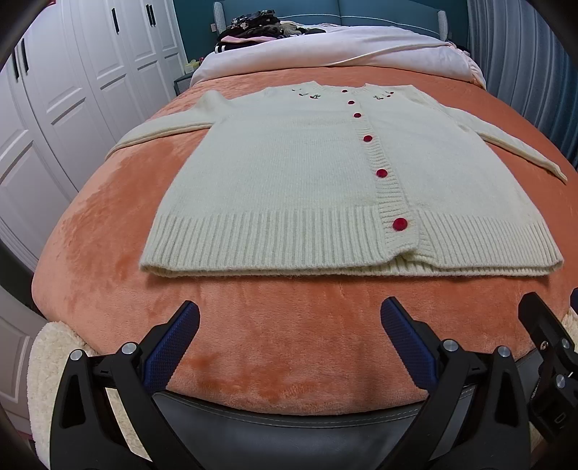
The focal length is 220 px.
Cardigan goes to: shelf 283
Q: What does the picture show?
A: A cream knit cardigan with red buttons lies spread out on an orange-covered bed, with black gripper parts at the bottom and white wardrobe doors on the left.
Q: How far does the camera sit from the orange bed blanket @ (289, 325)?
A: 0.145 m
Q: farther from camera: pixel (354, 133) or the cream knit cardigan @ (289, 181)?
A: Pixel (354, 133)
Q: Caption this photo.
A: Cardigan spread out on a bed
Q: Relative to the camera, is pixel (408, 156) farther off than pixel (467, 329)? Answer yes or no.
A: Yes
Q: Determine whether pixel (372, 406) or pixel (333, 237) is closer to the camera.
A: Pixel (372, 406)
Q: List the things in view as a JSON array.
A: ["cream cardigan", "red buttons", "orange bed cover", "white bedding", "pile of dark clothes", "teal headboard", "white wardrobe doors", "curtain", "black gripper parts"]
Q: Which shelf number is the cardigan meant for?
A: Shelf 283
